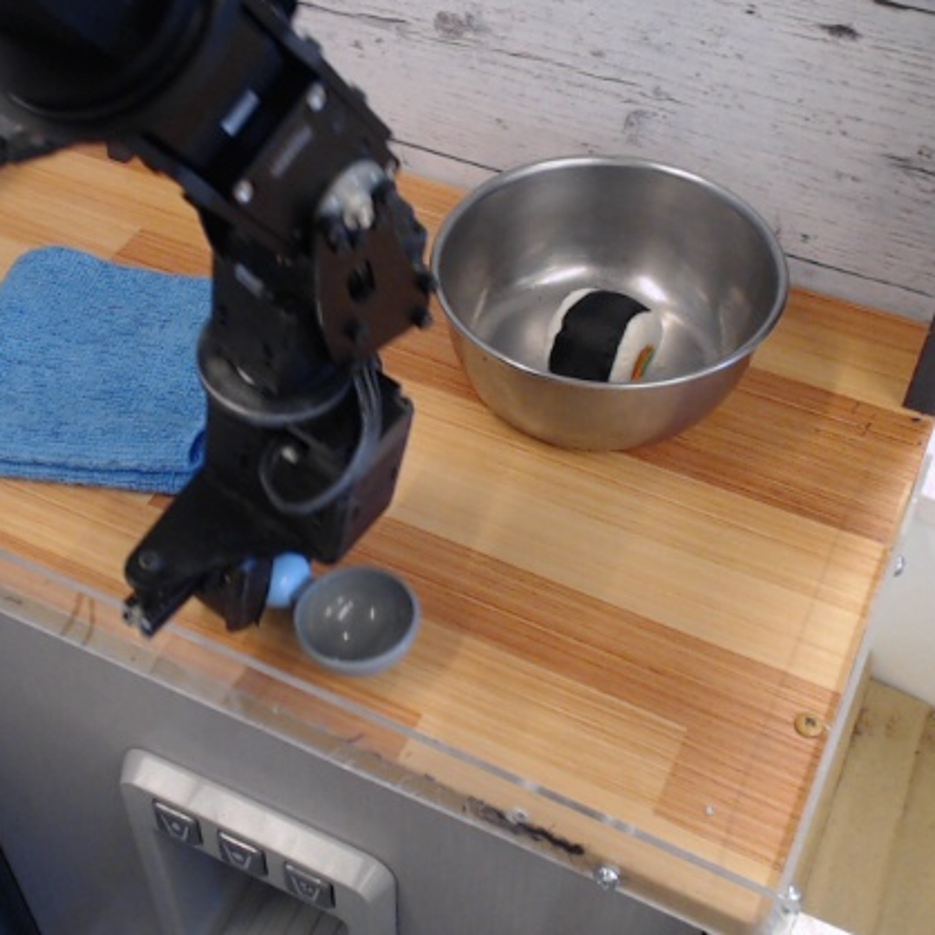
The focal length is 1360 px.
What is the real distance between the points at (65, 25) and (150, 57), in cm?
1.5
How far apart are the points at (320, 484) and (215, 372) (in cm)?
3.8
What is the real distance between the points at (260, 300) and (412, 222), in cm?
4.3
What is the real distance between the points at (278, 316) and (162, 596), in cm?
9.6
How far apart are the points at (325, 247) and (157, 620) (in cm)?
13.3
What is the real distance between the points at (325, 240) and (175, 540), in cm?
11.3
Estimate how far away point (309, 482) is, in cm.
34.0
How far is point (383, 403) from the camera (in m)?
0.34
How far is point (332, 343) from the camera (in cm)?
30.8
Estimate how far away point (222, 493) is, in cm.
36.4
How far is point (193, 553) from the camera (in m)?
0.35
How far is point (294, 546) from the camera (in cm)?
35.9
